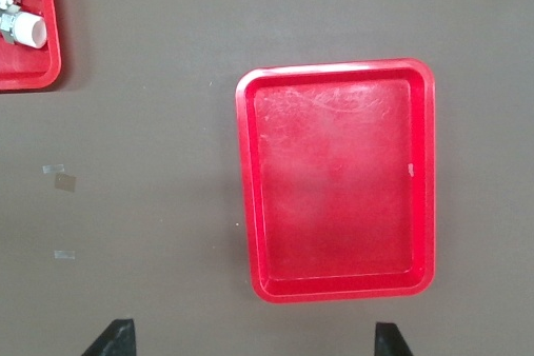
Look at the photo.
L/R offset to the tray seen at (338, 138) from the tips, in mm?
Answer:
89 millimetres right.
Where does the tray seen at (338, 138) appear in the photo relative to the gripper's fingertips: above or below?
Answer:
Above.
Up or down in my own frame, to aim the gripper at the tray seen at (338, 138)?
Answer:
Up.
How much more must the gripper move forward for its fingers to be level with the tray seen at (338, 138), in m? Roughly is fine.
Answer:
0.42 metres.
